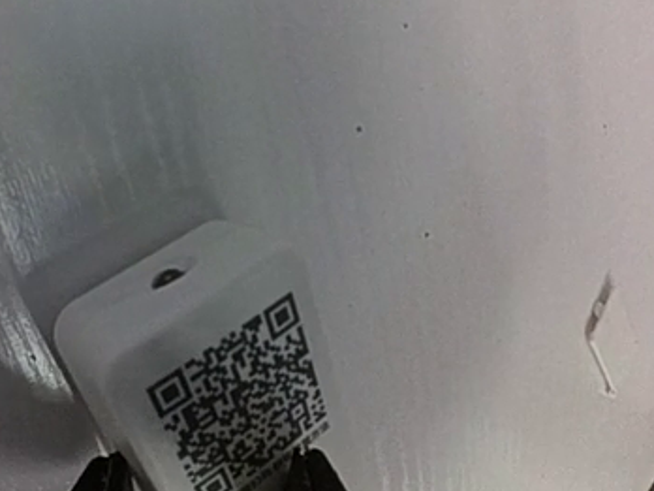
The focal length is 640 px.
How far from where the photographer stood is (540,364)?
0.204 meters

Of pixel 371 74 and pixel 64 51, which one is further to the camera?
pixel 371 74

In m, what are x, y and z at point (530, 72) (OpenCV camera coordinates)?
(0.056, -0.044, 0.162)

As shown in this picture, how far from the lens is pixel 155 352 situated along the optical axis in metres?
0.078

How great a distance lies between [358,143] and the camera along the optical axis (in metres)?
0.122

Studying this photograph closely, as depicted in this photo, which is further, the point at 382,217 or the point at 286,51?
the point at 382,217

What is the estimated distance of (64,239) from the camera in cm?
8.7

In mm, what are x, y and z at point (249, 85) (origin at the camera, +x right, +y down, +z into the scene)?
(-13, -26, 102)

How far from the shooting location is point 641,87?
22.3 cm

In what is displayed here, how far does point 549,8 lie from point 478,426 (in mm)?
120

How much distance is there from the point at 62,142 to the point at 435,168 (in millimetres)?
84

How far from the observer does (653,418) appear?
1.148 ft

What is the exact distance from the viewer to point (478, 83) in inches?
5.74

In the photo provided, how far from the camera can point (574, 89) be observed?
182 mm

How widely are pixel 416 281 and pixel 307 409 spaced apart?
5.5cm

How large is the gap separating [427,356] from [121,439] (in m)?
0.090

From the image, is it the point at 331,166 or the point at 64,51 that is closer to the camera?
the point at 64,51

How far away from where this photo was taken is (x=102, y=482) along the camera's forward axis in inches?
3.25

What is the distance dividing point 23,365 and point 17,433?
0.012 meters

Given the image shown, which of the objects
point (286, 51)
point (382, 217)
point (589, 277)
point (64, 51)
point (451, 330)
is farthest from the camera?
point (589, 277)

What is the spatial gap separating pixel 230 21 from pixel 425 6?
5.0cm

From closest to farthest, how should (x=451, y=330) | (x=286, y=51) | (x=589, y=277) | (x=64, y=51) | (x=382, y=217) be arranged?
(x=64, y=51) < (x=286, y=51) < (x=382, y=217) < (x=451, y=330) < (x=589, y=277)

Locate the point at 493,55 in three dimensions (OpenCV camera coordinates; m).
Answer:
(0.042, -0.044, 0.148)
